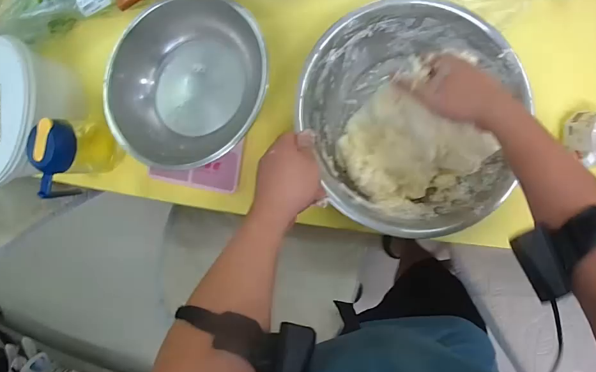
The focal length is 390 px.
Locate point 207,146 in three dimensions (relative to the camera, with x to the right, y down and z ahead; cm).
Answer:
(-12.3, -5.2, 52.2)

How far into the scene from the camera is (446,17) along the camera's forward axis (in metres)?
0.49

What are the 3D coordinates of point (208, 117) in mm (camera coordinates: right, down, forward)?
(-136, -102, 575)

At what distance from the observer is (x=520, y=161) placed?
13.01 inches

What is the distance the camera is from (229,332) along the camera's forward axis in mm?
307

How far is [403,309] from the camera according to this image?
118.9cm

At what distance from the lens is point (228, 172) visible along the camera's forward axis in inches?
22.74

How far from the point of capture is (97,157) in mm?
579

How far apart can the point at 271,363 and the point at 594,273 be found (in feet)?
0.93

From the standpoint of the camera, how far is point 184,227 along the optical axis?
0.72 metres

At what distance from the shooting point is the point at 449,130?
47.2 cm

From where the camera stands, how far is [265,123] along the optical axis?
0.58m

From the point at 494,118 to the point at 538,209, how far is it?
10.1cm

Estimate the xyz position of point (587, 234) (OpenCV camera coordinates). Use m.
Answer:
(0.238, 0.042, 0.260)
